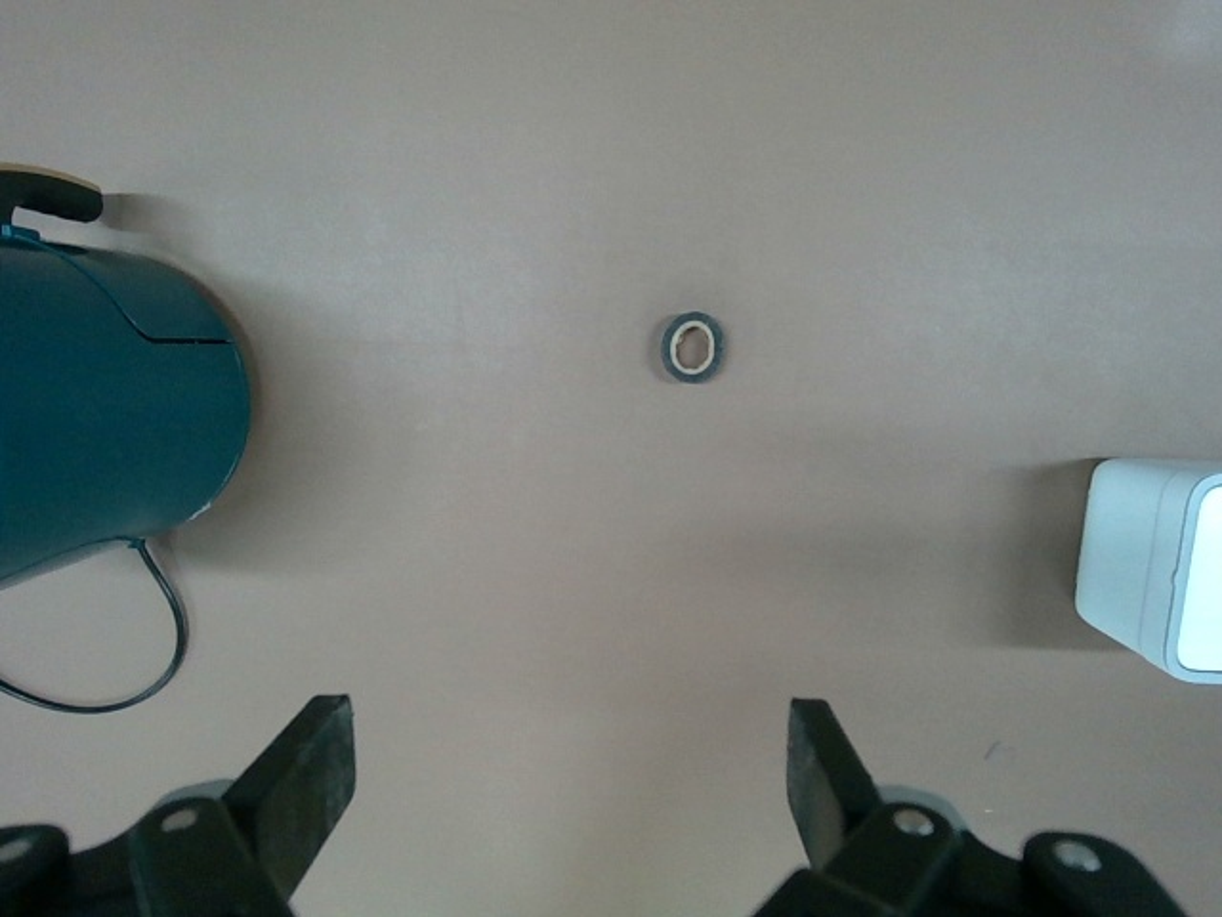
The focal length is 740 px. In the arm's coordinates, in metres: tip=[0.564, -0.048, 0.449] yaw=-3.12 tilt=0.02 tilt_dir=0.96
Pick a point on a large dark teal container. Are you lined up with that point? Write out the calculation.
Large dark teal container: at (96, 409)
Going straight down, the gripper lands at: (610, 486)
Offset right in the picture ≈ -0.296 m
Offset up in the picture ≈ 0.074 m
Picture right, in the arm's axes = (cos(yaw), sin(yaw)) = (cos(-3.12), sin(-3.12)) = (-1.000, -0.022)
Picture up, in the arm's axes = (-sin(yaw), cos(yaw)) = (0.022, -1.000)
Move = offset right × picture right + offset up × picture up = -0.296 × (-1.000, -0.022) + 0.074 × (0.022, -1.000) = (0.298, -0.067) m
Goal = tip + move = (0.564, -0.048) + (0.298, -0.067) = (0.862, -0.115) m
Distance to move = √(0.298² + (-0.067)²) = 0.305 m
Lined up (within 0.02 m)? 0.305 ≥ 0.02, so no
